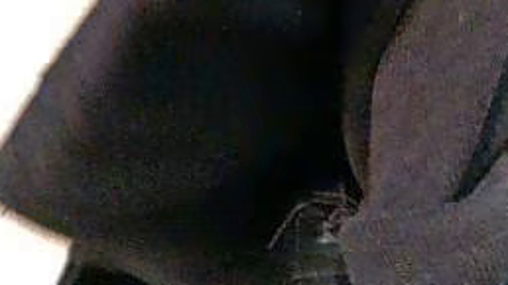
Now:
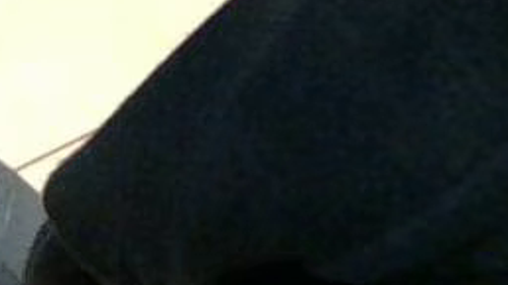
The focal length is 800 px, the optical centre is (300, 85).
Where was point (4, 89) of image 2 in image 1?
out of view
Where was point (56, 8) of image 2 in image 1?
out of view
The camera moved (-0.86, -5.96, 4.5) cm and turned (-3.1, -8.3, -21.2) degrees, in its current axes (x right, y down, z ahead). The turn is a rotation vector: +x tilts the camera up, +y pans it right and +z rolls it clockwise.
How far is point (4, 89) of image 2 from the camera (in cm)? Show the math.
In image 1: out of view, so can't triangulate
Depth ≈ 94.5 cm
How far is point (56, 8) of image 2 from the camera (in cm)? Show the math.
In image 1: out of view, so can't triangulate
Depth ≈ 100.7 cm
